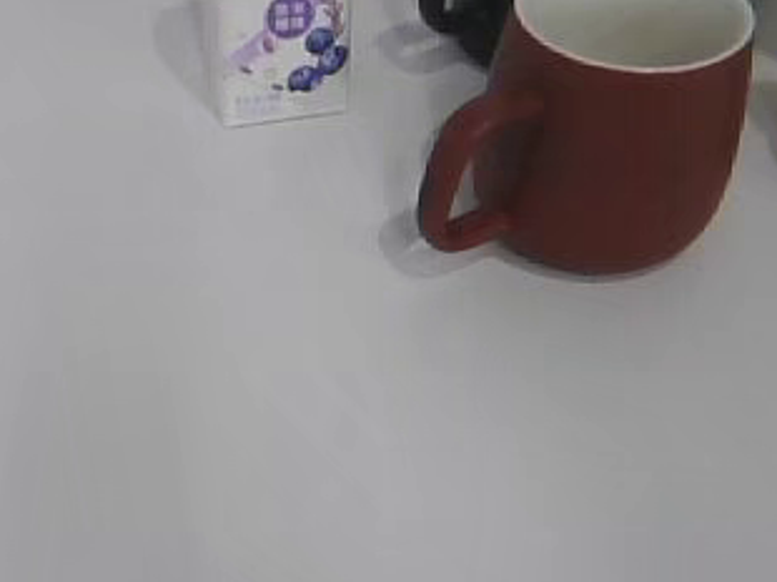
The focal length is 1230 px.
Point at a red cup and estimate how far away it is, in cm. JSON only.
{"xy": [600, 139], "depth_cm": 40.1}
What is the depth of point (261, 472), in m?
0.385
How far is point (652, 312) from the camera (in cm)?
42.9
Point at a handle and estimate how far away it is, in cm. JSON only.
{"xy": [477, 121], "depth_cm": 40.7}
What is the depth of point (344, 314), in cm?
43.3
